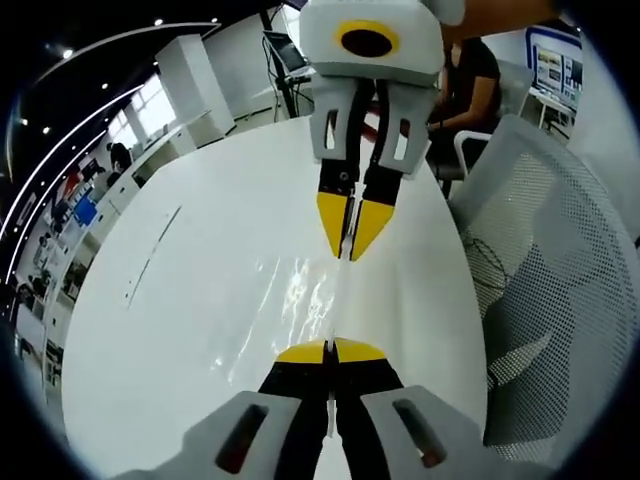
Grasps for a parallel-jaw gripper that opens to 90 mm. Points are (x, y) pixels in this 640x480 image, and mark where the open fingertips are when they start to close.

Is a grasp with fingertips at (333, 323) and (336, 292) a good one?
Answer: No

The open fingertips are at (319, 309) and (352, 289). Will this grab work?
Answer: No

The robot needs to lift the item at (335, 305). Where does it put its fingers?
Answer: [[318, 296], [355, 302]]

